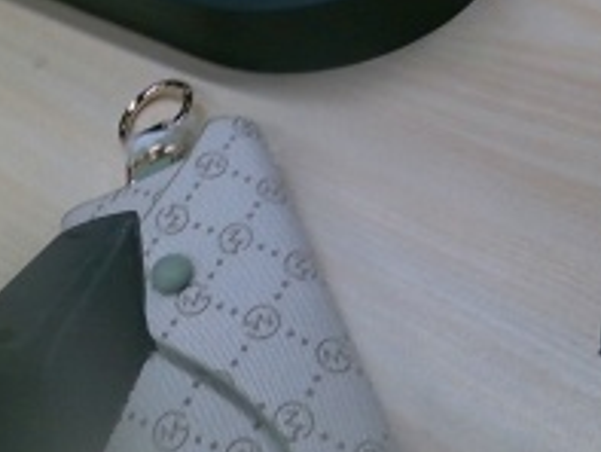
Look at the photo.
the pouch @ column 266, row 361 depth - 0.15m
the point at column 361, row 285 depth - 0.18m
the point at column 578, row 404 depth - 0.15m
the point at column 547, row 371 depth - 0.16m
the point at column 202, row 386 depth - 0.15m
